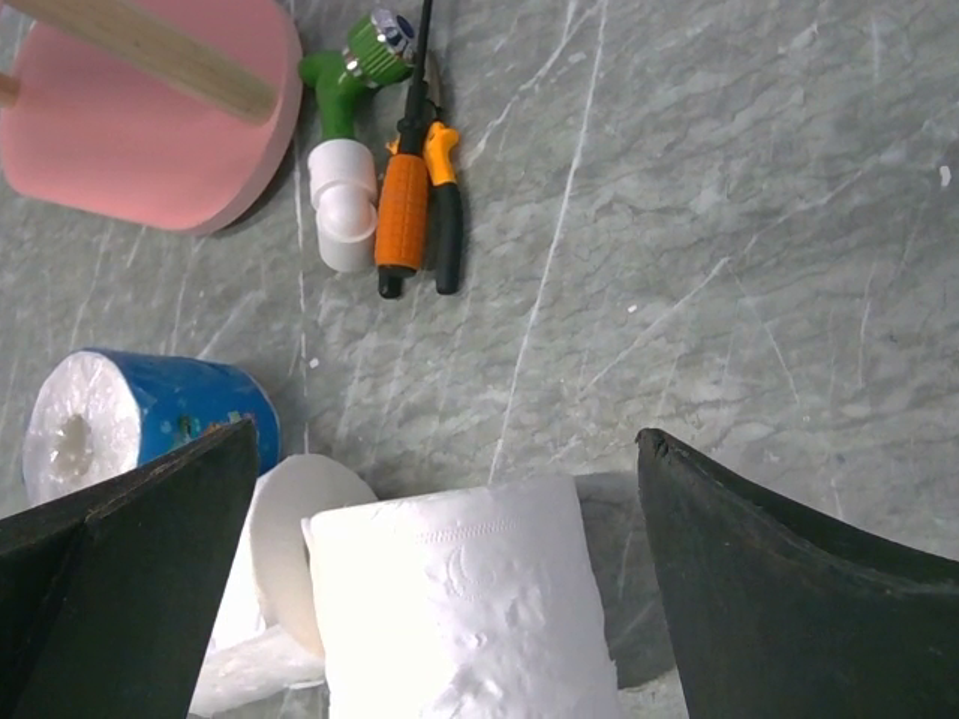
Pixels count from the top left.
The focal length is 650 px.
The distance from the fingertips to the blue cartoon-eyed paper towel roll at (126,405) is 25.2 centimetres.
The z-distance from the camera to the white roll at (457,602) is 22.2 centimetres.
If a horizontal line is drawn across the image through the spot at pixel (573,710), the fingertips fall above it.
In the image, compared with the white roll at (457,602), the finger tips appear higher.
